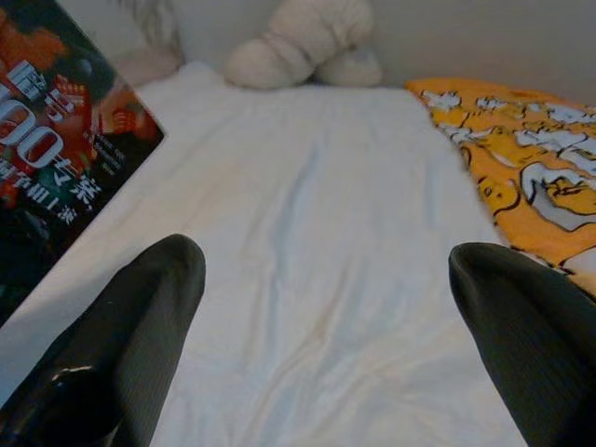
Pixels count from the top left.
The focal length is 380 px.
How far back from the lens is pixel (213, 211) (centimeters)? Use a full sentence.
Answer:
The distance from the camera to pixel (213, 211) is 46.3 cm.
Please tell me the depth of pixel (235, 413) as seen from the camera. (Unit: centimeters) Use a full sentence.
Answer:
Along the camera's viewing axis, pixel (235, 413) is 24.9 cm out.
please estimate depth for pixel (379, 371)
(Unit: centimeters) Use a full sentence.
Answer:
The camera is separated from pixel (379, 371) by 28.1 cm.
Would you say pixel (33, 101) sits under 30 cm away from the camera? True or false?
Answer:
true
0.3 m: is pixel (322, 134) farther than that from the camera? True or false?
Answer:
true
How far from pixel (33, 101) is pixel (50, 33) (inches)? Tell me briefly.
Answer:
Straight-line distance, pixel (50, 33) to pixel (33, 101): 1.5 in.
